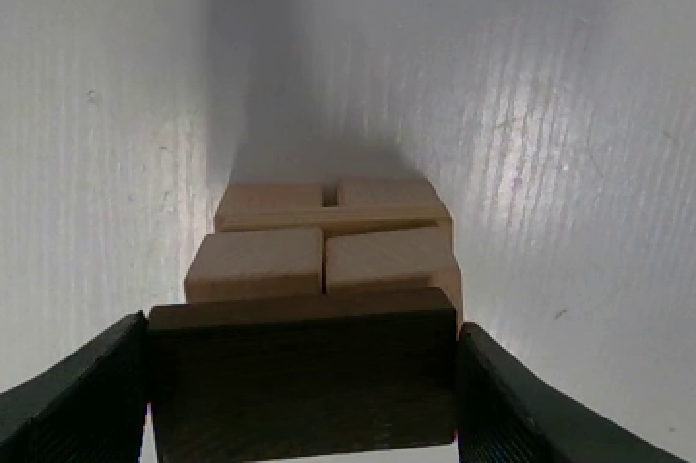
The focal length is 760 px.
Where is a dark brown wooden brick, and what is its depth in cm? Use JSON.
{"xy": [342, 374], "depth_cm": 14.9}
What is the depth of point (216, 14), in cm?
21.7
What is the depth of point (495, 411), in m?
0.108
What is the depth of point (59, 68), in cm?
22.1
